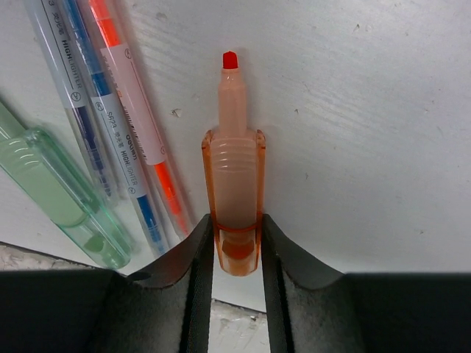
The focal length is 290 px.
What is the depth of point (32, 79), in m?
0.117
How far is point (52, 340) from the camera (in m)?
0.030
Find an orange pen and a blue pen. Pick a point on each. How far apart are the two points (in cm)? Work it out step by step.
Orange pen: pixel (116, 53), depth ≈ 10.7 cm
Blue pen: pixel (105, 101), depth ≈ 11.6 cm
Difference across the image ≈ 1.7 cm
Depth difference = 11.6 - 10.7 = 0.9 cm
Straight-line distance = √(difference across the image² + depth difference²) = √(1.7² + 0.9²) = 1.9 cm
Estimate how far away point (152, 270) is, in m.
0.082
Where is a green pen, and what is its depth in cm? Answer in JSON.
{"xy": [34, 161], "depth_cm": 12.8}
